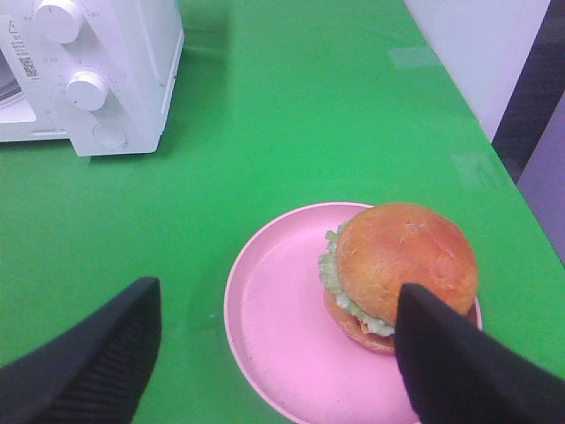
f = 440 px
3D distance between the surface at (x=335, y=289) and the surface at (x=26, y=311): 281 millimeters
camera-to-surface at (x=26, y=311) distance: 402 millimeters
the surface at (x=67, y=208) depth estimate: 484 millimeters
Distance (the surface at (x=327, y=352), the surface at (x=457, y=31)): 475 millimeters
